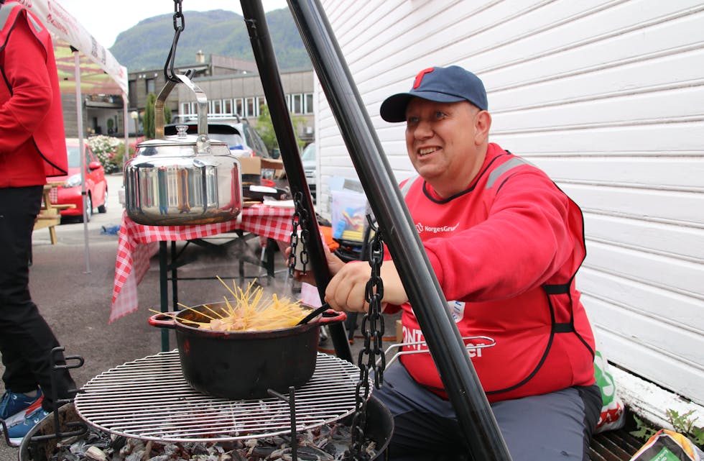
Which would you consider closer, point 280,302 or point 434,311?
point 434,311

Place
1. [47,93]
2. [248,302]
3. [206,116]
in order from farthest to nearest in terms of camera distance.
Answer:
[47,93] → [248,302] → [206,116]

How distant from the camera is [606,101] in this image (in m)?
3.30

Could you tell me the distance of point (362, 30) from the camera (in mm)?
7500

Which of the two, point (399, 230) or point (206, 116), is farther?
point (206, 116)

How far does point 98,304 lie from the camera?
6059mm

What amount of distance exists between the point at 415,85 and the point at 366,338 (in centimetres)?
122

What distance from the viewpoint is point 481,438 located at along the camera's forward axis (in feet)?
4.08

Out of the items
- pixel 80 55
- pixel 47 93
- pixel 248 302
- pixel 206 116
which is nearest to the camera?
pixel 206 116

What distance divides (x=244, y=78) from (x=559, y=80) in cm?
5722

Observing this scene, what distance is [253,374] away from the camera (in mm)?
1665

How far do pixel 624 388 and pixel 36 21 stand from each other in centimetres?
393

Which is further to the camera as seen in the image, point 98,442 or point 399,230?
point 98,442

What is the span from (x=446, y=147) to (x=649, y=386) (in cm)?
206

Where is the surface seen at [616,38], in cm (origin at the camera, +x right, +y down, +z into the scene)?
(153, -111, 320)

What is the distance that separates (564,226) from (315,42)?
949mm

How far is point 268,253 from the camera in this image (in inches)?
173

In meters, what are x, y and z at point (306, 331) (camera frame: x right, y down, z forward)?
(-0.14, 0.32, 1.73)

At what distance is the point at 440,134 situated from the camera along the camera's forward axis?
214 cm

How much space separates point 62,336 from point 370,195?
4.62 meters

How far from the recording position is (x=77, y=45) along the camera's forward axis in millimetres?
6621

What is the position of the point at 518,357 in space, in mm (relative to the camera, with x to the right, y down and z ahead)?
(602, 458, 1998)

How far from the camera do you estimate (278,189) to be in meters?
4.69
